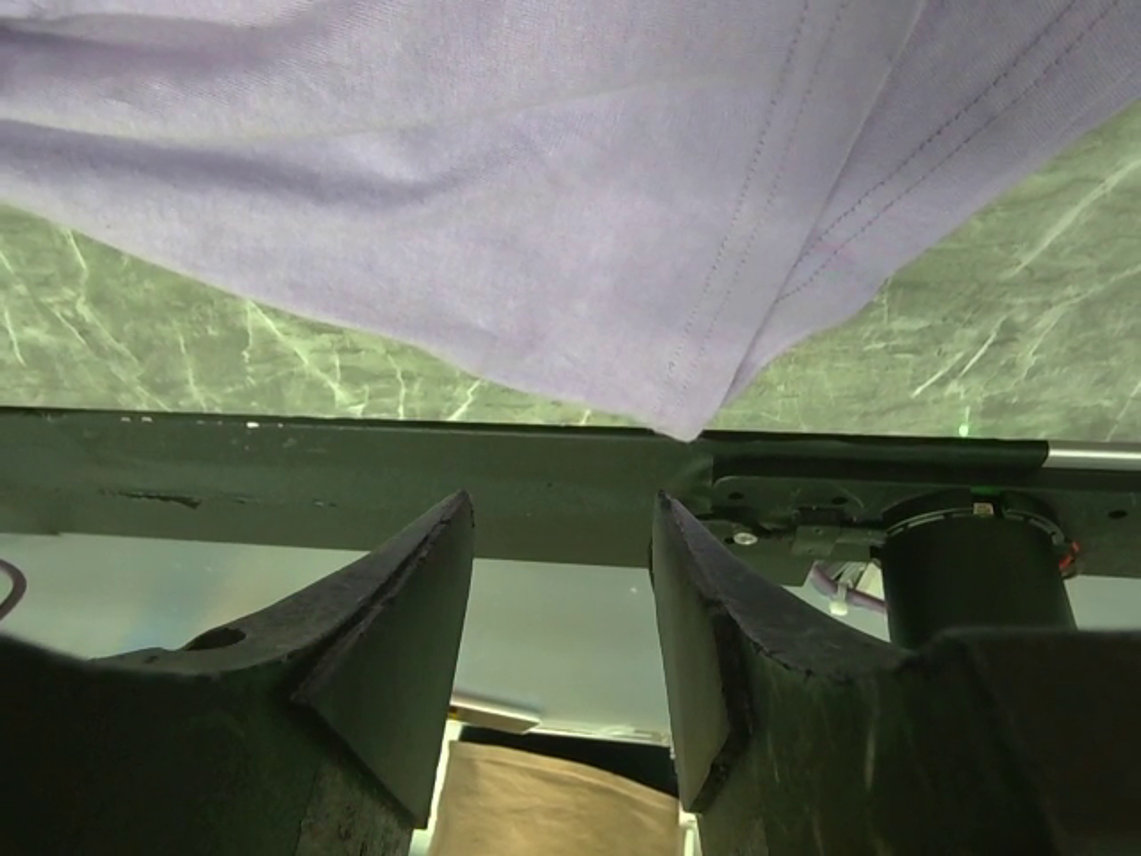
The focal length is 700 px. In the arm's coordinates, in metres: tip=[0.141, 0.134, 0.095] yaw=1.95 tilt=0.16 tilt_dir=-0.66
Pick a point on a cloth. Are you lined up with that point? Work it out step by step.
Cloth: at (603, 204)
Going straight down, the gripper lands at: (606, 259)
Gap right in the image ≈ -0.001 m
Gap up in the image ≈ 0.016 m
Image right, in the arm's axes = (cos(yaw), sin(yaw)) = (cos(1.95), sin(1.95)) = (-0.370, 0.929)
Image up, in the arm's axes = (-sin(yaw), cos(yaw)) = (-0.929, -0.370)
Move = gap right × image right + gap up × image up = -0.001 × (-0.370, 0.929) + 0.016 × (-0.929, -0.370) = (-0.014, -0.007) m
Target = tip + move = (0.141, 0.134) + (-0.014, -0.007) = (0.127, 0.127) m
Distance to move = √((-0.014)² + (-0.007)²) = 0.016 m
Lined up (within 0.02 m)? 0.016 < 0.02, so yes
